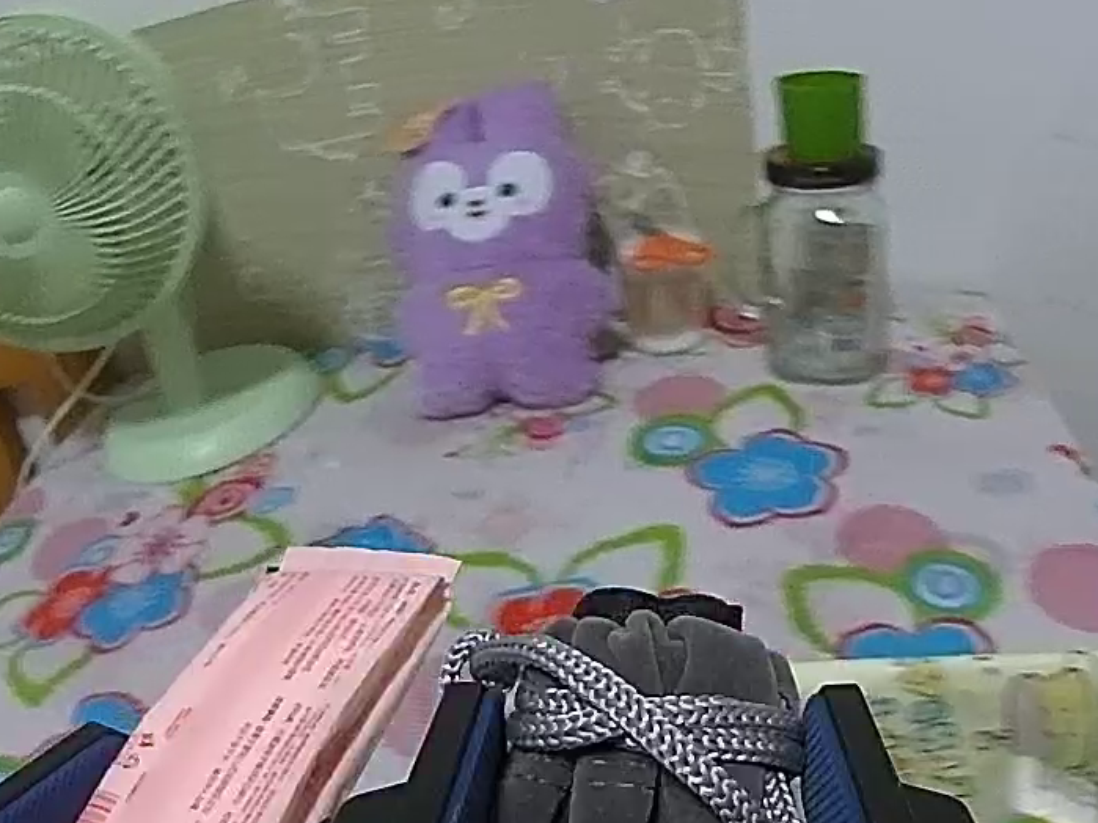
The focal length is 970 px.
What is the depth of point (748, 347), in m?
0.656
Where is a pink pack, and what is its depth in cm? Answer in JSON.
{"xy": [261, 735], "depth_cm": 12.6}
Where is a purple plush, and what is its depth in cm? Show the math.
Position in the image: (505, 310)
Opposite edges: (402, 273), (587, 236)
Size in the image = √((587 - 402)² + (273 - 236)²) = 189 px
Real size ≈ 12.3 cm
Depth = focal length · real size / size in the image = 970 · 12.3 / 189 = 63.1 cm
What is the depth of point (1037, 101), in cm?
63.4
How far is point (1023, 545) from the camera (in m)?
0.447
